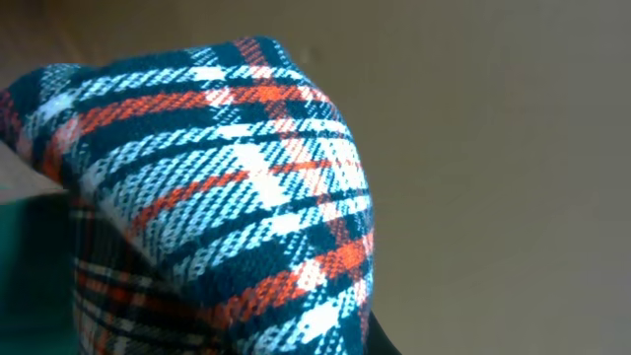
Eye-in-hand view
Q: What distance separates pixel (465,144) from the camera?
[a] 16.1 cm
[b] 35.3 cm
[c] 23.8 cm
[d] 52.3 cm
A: b
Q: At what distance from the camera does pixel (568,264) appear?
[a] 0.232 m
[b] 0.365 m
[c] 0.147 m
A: b
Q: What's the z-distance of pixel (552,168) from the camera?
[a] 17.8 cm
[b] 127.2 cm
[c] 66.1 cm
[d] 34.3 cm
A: d
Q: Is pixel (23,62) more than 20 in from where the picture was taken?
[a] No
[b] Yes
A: a
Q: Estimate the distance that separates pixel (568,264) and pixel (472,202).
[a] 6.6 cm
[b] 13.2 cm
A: b
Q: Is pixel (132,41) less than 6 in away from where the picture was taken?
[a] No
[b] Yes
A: a
